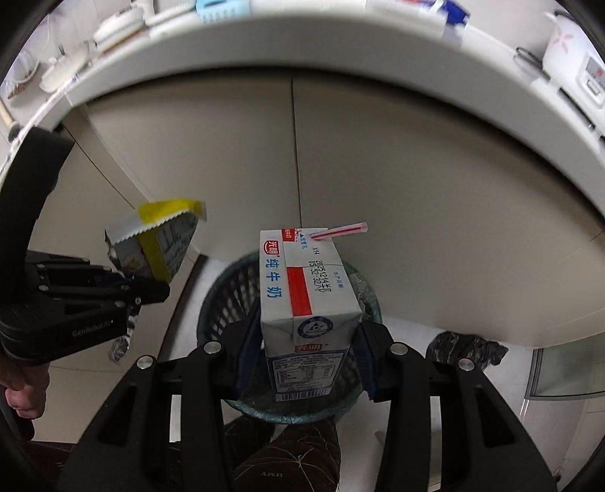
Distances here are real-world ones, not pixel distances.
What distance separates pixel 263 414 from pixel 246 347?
0.859ft

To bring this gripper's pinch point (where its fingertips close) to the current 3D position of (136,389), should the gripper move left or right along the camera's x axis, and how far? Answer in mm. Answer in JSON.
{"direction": "left", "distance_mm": 56}

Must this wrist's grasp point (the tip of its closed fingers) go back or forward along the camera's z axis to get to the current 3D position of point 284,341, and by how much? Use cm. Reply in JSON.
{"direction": "back", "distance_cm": 3.5}

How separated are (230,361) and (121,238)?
0.312 feet

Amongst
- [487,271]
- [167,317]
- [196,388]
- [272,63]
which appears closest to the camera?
[196,388]

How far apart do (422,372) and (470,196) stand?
7.58 inches

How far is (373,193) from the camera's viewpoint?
240mm

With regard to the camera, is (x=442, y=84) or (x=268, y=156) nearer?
(x=442, y=84)

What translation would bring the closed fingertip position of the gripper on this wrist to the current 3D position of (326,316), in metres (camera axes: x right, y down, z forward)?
(0.006, -0.009, -0.040)

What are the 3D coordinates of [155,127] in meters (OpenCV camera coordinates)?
(-0.206, -0.160, 0.234)

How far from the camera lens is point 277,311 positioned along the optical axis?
9.0 centimetres

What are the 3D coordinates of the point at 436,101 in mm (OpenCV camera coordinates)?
(88, -100, 121)

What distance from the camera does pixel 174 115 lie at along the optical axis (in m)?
0.210

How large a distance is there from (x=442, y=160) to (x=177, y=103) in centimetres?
27.3

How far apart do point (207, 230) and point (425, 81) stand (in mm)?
553

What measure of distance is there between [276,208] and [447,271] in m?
0.288

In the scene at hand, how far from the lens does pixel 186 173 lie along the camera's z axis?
0.326 m

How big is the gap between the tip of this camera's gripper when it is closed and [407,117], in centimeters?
15.3

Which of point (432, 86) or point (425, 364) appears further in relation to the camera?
point (432, 86)

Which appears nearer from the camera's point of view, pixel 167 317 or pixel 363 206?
pixel 363 206

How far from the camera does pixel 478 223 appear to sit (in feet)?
0.678

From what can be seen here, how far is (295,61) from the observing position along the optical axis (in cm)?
11.6

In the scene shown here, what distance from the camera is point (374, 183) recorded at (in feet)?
0.738

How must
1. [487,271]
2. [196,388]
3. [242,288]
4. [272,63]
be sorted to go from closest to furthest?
[196,388] → [272,63] → [487,271] → [242,288]

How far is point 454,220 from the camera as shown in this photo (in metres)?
0.222

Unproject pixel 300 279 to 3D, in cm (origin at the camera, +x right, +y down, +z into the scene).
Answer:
(-0.4, 1.5, 10.4)

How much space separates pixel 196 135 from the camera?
0.776 feet
